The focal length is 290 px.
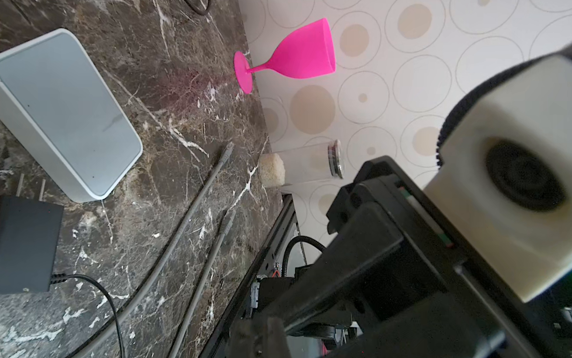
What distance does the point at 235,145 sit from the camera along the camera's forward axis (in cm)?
48.0

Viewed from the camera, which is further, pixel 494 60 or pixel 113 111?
pixel 494 60

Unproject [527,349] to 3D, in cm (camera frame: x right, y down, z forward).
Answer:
(8.3, 5.5, 11.4)

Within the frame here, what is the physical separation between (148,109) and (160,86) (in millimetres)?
36

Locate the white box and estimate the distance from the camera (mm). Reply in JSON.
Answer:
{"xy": [59, 109], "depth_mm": 179}

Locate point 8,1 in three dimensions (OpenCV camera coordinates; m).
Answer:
(-0.187, -0.112, 0.174)

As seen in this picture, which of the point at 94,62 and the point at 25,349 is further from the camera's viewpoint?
the point at 94,62

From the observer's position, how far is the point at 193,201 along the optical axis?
348 millimetres

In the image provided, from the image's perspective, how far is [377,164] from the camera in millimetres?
152

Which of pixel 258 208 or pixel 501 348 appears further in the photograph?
pixel 258 208

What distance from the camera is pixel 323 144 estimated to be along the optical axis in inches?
21.38

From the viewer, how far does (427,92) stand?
2.034 ft

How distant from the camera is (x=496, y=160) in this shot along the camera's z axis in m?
0.079

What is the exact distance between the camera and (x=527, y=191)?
0.253ft

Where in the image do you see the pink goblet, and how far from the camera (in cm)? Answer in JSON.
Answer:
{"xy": [294, 51], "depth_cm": 48.1}

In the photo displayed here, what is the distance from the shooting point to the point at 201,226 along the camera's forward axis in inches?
14.17

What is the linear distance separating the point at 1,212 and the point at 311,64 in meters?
0.437

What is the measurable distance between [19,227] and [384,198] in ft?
0.634

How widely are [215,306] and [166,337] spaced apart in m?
0.092
